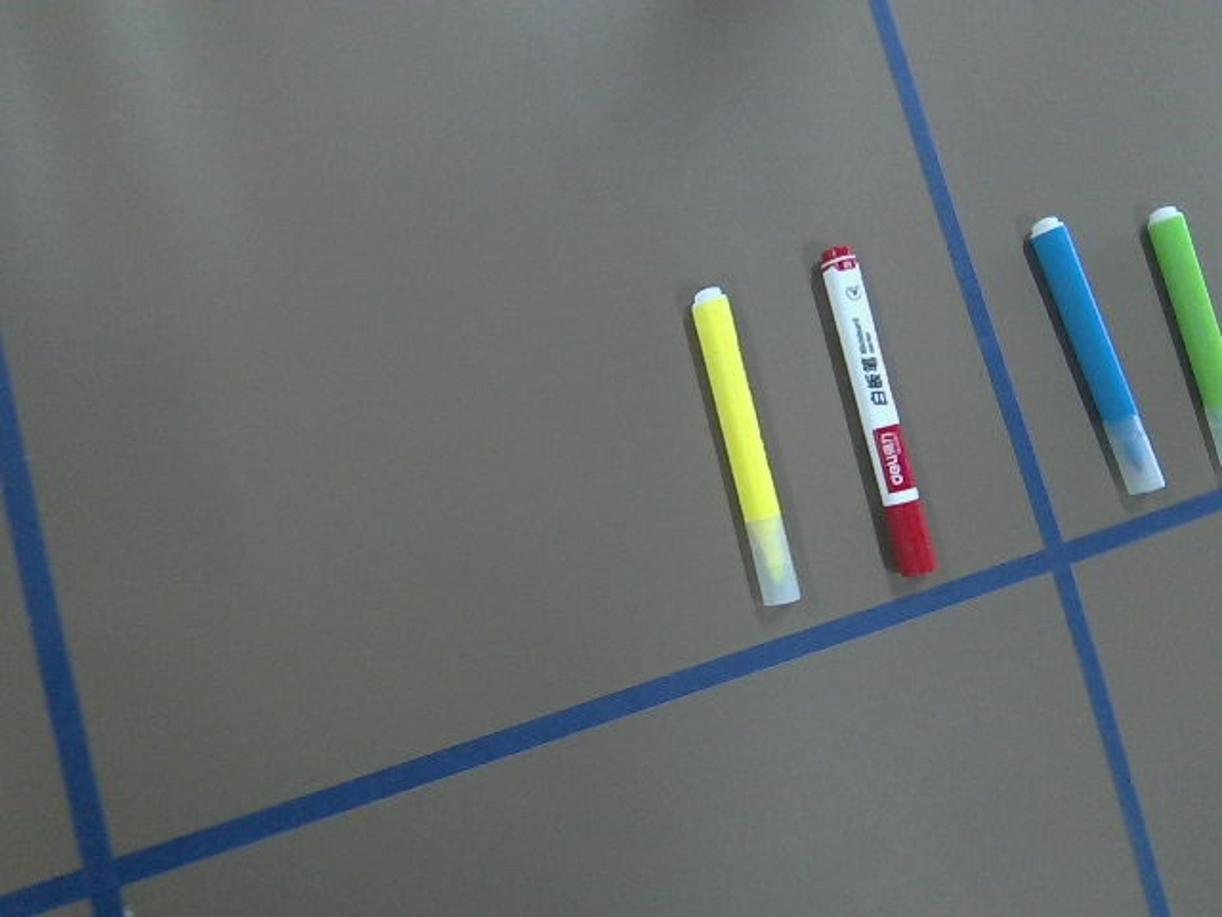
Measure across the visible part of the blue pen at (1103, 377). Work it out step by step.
Real size ≈ 13.9 cm
Edge pixels: (1042, 218), (1148, 491)
Size in the image = √((1148 − 1042)² + (491 − 218)²) = 293 px
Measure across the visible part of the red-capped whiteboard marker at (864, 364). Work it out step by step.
Real size ≈ 14.8 cm
Edge pixels: (835, 249), (919, 573)
Size in the image = √((919 − 835)² + (573 − 249)²) = 335 px
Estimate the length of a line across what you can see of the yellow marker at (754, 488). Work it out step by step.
Real size ≈ 13.7 cm
Edge pixels: (706, 290), (782, 601)
Size in the image = √((782 − 706)² + (601 − 290)²) = 320 px
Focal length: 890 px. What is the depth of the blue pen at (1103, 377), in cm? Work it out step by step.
Depth = focal length × real size / size in the image = 890 × 13.9 / 293 = 42.2 cm
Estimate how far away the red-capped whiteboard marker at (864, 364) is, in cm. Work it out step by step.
Depth = focal length × real size / size in the image = 890 × 14.8 / 335 = 39.3 cm
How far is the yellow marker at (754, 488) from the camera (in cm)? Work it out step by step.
Depth = focal length × real size / size in the image = 890 × 13.7 / 320 = 38.1 cm
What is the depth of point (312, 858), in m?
0.329
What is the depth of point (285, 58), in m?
0.362
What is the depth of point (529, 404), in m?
0.367
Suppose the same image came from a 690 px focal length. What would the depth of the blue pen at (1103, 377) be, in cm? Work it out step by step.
Depth = focal length × real size / size in the image = 690 × 13.9 / 293 = 32.7 cm
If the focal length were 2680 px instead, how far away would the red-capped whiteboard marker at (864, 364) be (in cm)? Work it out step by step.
Depth = focal length × real size / size in the image = 2680 × 14.8 / 335 = 118.4 cm
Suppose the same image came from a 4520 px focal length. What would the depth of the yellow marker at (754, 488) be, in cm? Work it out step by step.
Depth = focal length × real size / size in the image = 4520 × 13.7 / 320 = 193.5 cm
